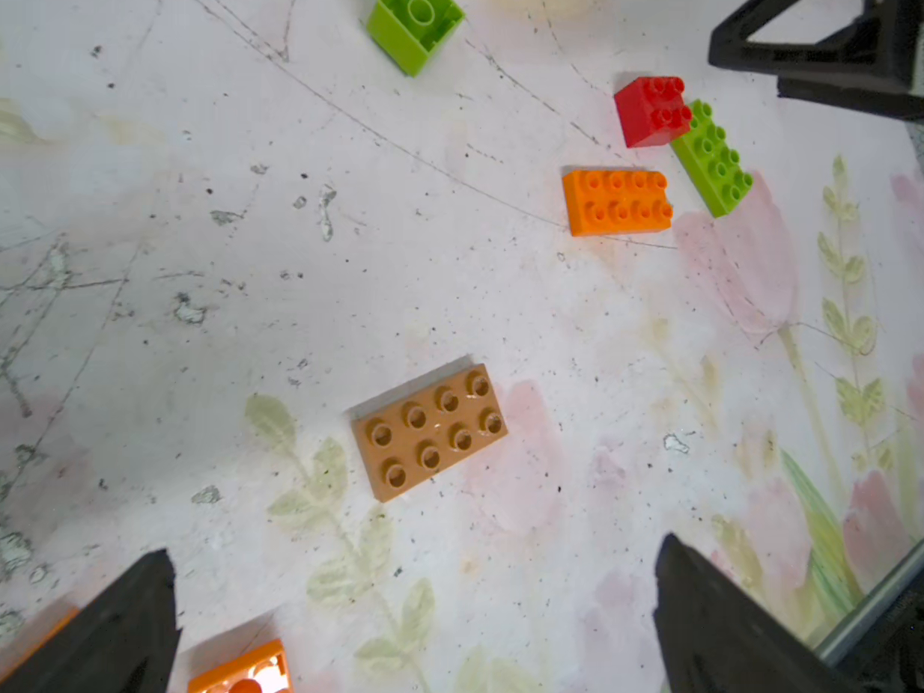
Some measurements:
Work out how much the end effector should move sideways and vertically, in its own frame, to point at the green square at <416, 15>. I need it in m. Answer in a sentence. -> The alignment correction needed for the green square at <416, 15> in the gripper frame is 0.001 m to the left and 0.091 m up.
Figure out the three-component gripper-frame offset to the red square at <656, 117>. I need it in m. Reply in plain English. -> 0.131 m to the right, 0.044 m up and 0.228 m forward in the hand's frame.
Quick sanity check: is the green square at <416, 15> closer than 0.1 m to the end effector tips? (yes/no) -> No
